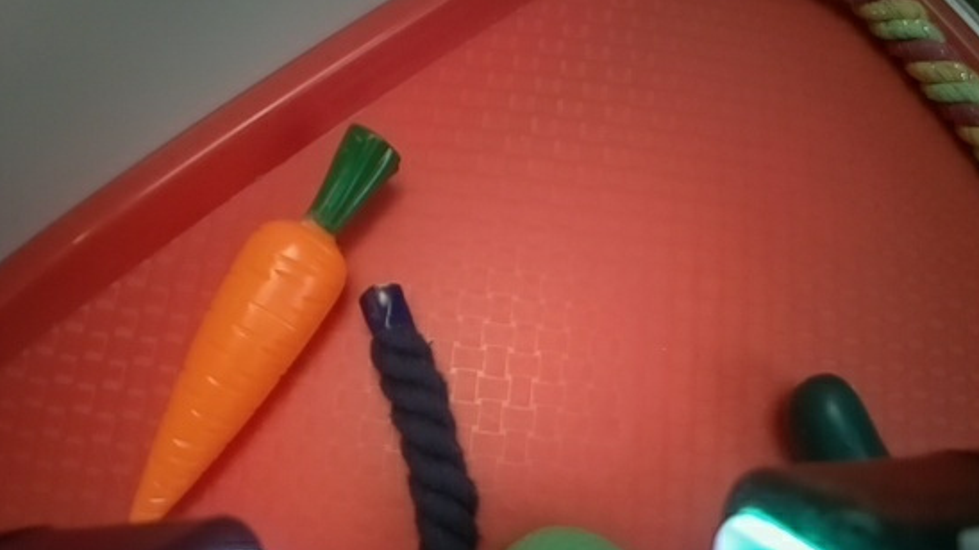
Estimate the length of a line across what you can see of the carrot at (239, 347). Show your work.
Physical size ≈ 12.4 cm
Edges: (130, 512), (380, 138)
Size in the image = √((380 − 130)² + (512 − 138)²) = 450 px
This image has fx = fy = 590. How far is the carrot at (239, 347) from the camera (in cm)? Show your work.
Distance from the camera = focal length × physical size ÷ size in the image = 590 × 12.4 ÷ 450 = 16.3 cm
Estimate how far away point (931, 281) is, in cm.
19.8
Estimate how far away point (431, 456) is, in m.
0.165
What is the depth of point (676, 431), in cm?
18.1
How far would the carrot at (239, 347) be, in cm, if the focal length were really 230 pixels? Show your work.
Distance from the camera = focal length × physical size ÷ size in the image = 230 × 12.4 ÷ 450 = 6.3 cm
